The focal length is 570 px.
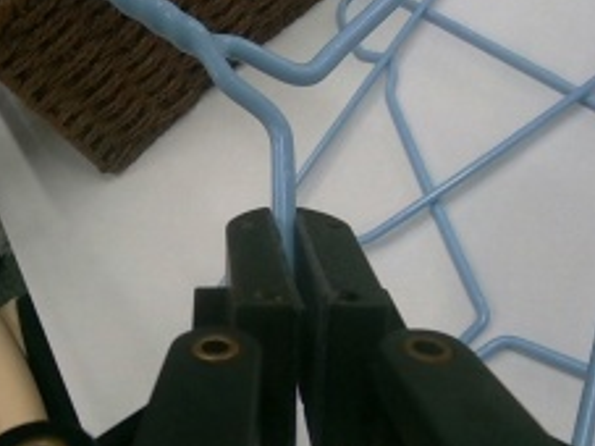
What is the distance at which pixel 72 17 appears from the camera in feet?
0.891

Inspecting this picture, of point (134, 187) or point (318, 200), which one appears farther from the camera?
point (134, 187)

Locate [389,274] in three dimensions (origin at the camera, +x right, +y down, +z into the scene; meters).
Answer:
(0.039, 0.022, 0.254)

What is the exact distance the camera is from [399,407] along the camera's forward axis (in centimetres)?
6.8

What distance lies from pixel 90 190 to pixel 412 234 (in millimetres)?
203

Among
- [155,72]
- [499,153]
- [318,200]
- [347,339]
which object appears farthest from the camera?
[155,72]

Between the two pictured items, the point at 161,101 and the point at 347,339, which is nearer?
the point at 347,339

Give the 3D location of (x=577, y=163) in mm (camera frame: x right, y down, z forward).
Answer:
(114, -24, 250)

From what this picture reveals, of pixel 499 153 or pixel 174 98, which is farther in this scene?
pixel 174 98

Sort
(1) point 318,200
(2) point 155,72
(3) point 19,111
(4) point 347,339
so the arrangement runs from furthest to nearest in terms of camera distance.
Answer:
(3) point 19,111 → (2) point 155,72 → (1) point 318,200 → (4) point 347,339

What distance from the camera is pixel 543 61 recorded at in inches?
10.98

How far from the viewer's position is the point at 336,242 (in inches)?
3.84

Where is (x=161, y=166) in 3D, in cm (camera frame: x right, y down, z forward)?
(-8.2, -3.4, 33.6)

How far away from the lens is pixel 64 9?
0.267 metres

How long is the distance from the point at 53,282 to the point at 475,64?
258mm

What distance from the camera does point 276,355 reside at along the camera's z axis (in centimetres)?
8.0

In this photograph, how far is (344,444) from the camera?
8.1cm

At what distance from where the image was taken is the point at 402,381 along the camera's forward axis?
0.224ft

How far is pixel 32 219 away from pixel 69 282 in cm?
6.5

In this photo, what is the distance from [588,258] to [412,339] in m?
0.180

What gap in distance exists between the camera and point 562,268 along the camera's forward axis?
0.760ft

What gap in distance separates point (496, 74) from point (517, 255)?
0.312 feet

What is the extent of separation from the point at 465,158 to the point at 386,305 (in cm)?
20.4
